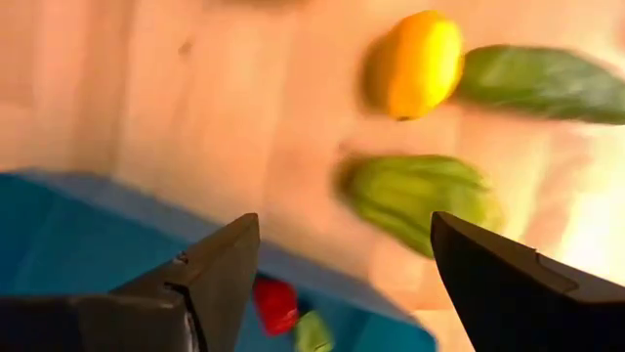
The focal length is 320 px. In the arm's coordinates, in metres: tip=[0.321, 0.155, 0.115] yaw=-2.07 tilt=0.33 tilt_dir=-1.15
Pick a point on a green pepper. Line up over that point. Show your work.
Green pepper: pixel (420, 200)
Where the gripper would land: (291, 186)
Offset right in the image ≈ 0.074 m
Offset up in the image ≈ -0.005 m
Image right, in the arm's axes = (cos(yaw), sin(yaw)) = (cos(-2.07), sin(-2.07)) = (-0.479, -0.878)
Image up, in the arm's axes = (-sin(yaw), cos(yaw)) = (0.878, -0.479)
Move = offset right * image right + offset up * image up = 0.074 * (-0.479, -0.878) + (-0.005) * (0.878, -0.479) = (-0.040, -0.063) m
Target = tip + move = (0.321, 0.155) + (-0.040, -0.063) = (0.281, 0.092) m
Distance to move = sqrt((-0.040)^2 + (-0.063)^2) = 0.075 m
Lined up before moving (within 0.02 m)? 0.075 >= 0.02, so no
